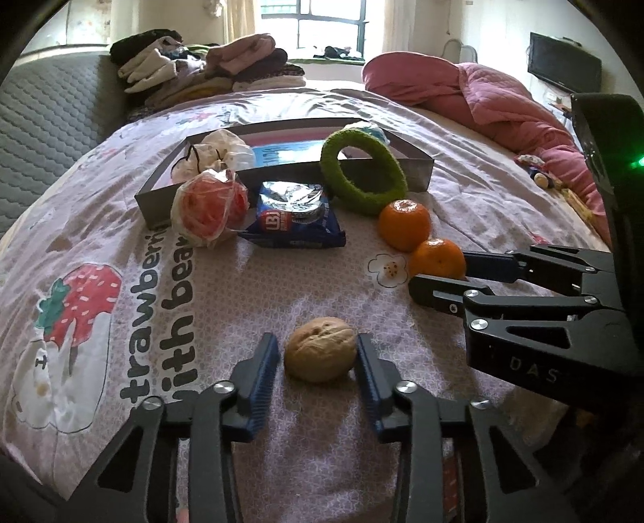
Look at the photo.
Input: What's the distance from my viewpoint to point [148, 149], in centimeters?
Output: 36.8 cm.
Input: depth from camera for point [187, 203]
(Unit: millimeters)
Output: Roughly 134 mm from the viewpoint.
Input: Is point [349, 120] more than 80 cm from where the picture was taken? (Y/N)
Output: N
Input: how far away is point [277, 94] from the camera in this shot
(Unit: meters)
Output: Close to 0.675 m.
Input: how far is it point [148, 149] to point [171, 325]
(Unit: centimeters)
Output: Best guess: 45.4 cm.
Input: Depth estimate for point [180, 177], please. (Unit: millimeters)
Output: 201 mm or so.
